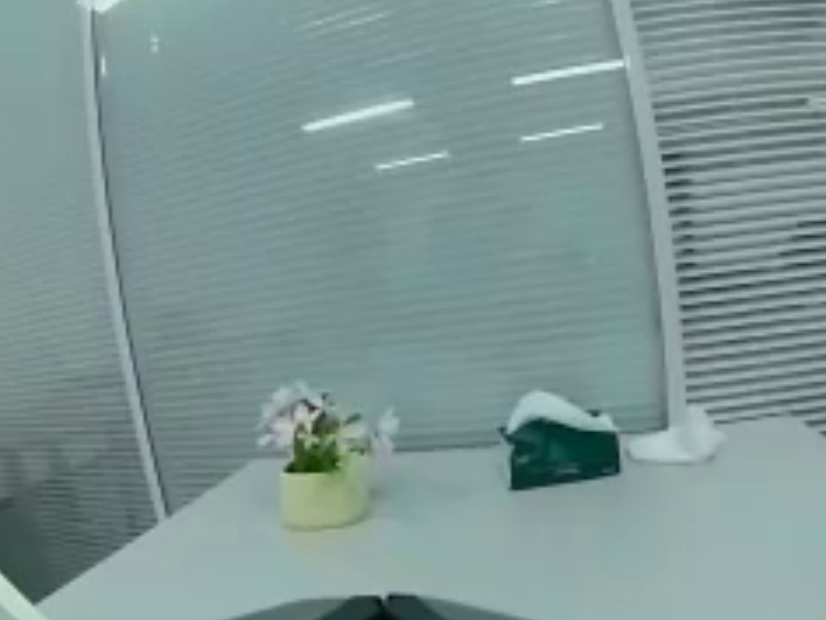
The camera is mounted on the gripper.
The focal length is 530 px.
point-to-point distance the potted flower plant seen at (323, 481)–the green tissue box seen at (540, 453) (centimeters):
29.3
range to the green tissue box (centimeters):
69.3
